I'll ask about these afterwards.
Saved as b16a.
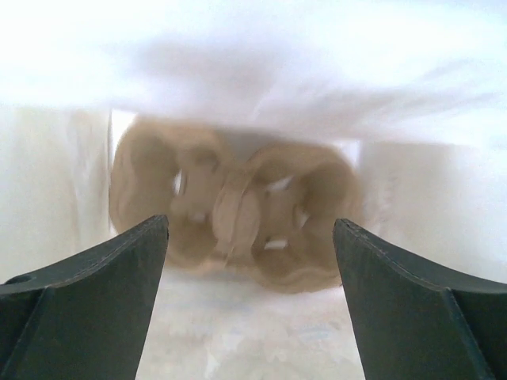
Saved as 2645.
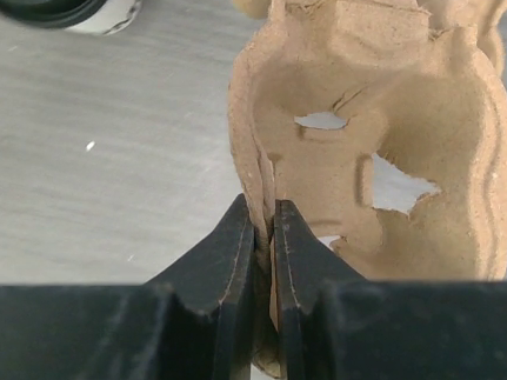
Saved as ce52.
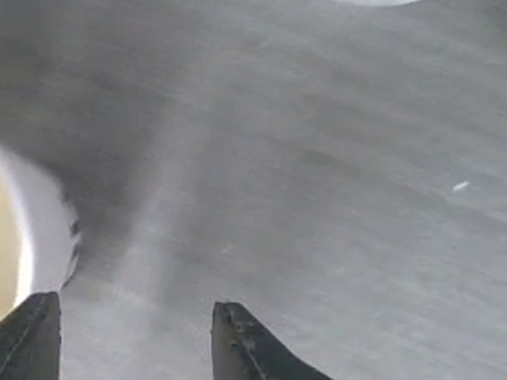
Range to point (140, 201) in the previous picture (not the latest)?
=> The picture puts point (140, 201) in the previous picture (not the latest) at a depth of 38.1 cm.
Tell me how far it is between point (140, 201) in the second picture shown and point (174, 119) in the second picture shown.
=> The segment joining point (140, 201) in the second picture shown and point (174, 119) in the second picture shown has a length of 7.3 cm.
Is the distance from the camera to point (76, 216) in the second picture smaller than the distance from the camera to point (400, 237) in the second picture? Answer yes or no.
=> no
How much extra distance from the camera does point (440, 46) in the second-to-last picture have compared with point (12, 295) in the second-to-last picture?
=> How much farther point (440, 46) in the second-to-last picture is than point (12, 295) in the second-to-last picture from the camera: 11.3 cm.
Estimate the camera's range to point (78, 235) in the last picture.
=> Point (78, 235) in the last picture is at a depth of 27.8 cm.
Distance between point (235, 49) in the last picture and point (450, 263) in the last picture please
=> The Euclidean distance from point (235, 49) in the last picture to point (450, 263) in the last picture measures 11.7 cm.
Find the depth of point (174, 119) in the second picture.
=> Looking through the camera, point (174, 119) in the second picture is about 37.0 cm away.
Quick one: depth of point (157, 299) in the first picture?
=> In camera coordinates, point (157, 299) in the first picture has a depth of 27.5 cm.
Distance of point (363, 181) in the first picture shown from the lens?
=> The distance from the camera to point (363, 181) in the first picture shown comes out to 27.3 cm.
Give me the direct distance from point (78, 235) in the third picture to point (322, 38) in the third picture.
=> The actual distance between point (78, 235) in the third picture and point (322, 38) in the third picture is close to 12.3 cm.
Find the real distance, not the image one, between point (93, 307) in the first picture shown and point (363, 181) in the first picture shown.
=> Going straight from point (93, 307) in the first picture shown to point (363, 181) in the first picture shown covers 23.9 cm.
